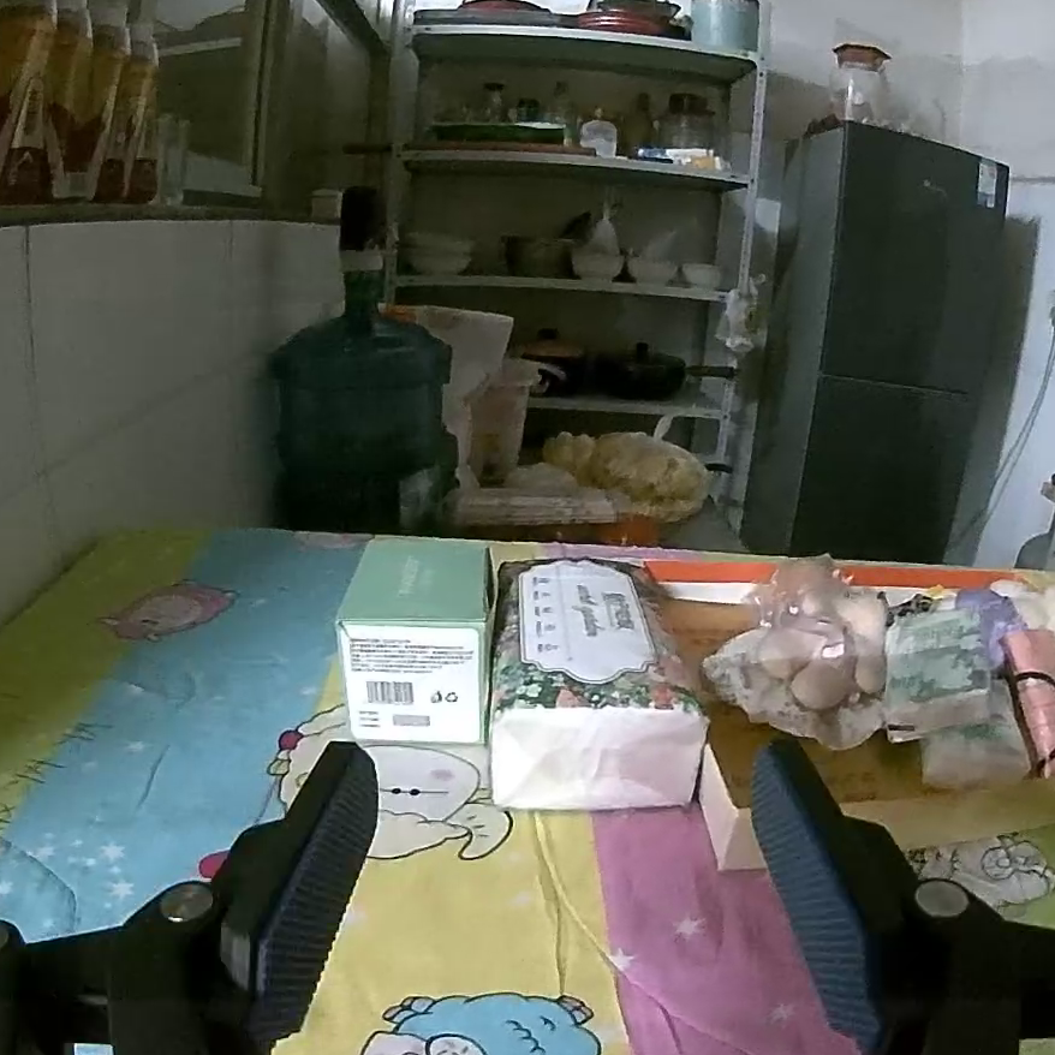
[request] I'm curious how wide the mint green box at x=418, y=642 is. Measure in centimeters. Just the number.
[reply] 6
[request] What distance separates the floral tissue pack at x=590, y=672 from the camera (centimeters)? Just the number.
[reply] 29
[request] Depth of the tray at x=728, y=822 from the viewer (centimeters)? Just the number.
[reply] 26
[request] Give me the direct distance from the floral tissue pack at x=590, y=672 to the dark fridge at x=890, y=347. Measure in centimeters. Just the number.
[reply] 191
